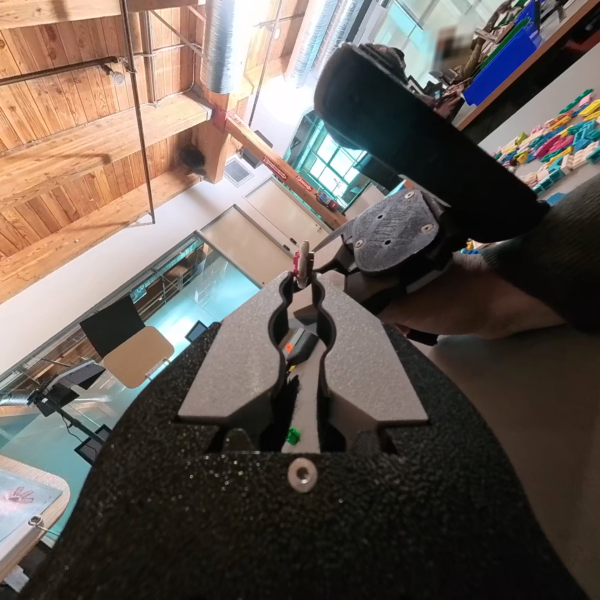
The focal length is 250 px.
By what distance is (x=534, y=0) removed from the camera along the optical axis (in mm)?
1306

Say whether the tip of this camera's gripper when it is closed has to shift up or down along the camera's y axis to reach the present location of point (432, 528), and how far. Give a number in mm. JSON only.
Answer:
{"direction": "down", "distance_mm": 54}

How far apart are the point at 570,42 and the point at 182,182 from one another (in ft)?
15.129

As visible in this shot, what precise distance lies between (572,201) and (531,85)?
1.814 m

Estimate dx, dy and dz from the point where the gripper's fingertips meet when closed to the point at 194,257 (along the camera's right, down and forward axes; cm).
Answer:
(-175.6, -69.2, 405.2)

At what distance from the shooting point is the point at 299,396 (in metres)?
0.371

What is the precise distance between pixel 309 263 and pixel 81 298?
4.231 meters

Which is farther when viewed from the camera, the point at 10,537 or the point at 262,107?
the point at 262,107

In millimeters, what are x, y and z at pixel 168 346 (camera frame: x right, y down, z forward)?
(-827, 291, 1588)

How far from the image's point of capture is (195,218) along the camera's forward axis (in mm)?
4311

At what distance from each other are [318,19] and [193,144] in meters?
2.587

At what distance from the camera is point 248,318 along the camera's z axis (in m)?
0.097

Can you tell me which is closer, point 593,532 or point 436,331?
point 593,532

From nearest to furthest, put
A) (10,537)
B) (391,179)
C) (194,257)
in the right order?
(10,537), (391,179), (194,257)

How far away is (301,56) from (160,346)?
495.9 cm

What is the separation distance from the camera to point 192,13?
2.765m

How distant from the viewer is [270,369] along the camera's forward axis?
0.077 meters

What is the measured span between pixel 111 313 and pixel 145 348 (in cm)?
27.6

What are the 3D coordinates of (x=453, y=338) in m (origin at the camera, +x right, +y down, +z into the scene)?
(0.122, 0.031, 0.200)

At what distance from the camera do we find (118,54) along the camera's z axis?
2.476m

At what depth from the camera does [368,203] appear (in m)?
4.394

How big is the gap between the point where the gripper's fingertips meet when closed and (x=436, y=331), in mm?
97

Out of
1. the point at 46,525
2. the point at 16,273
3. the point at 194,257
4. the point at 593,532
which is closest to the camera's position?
the point at 593,532

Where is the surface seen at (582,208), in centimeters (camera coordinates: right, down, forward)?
(12.8, -4.1, 11.5)

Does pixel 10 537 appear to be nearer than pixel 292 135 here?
Yes

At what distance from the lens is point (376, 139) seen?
102 millimetres

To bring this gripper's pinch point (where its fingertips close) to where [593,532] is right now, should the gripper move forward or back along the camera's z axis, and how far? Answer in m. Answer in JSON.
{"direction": "back", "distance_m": 0.069}
